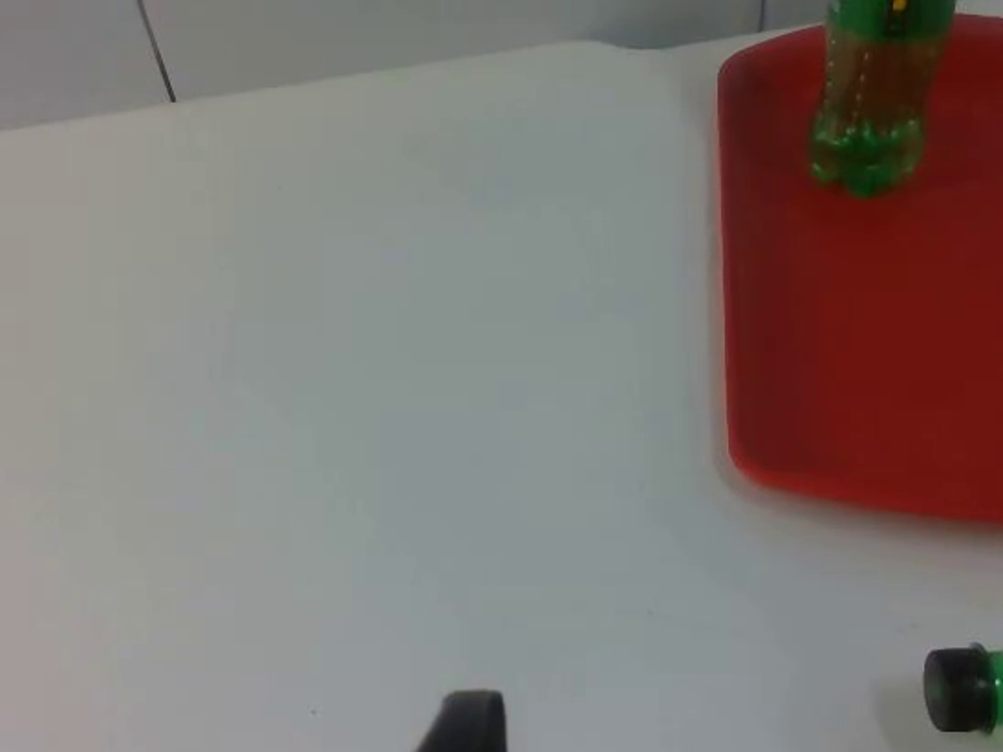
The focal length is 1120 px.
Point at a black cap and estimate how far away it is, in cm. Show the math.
Position in the image: (959, 677)
Opposite edges: (960, 648), (960, 730)
Size in pixels = 730 - 648 = 82 px
Physical size ≈ 2.9 cm
Depth = focal length · physical size / size in pixels = 1120 · 2.9 / 82 = 39.6 cm
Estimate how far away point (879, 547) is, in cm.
47.5
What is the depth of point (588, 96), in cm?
70.2
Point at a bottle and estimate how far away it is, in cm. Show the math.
Position in the image: (883, 50)
Opposite edges: (824, 86), (924, 100)
Size in pixels = √((924 - 824)² + (100 - 86)²) = 101 px
Physical size ≈ 5.1 cm
Depth = focal length · physical size / size in pixels = 1120 · 5.1 / 101 = 56.6 cm
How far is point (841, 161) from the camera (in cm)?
61.2
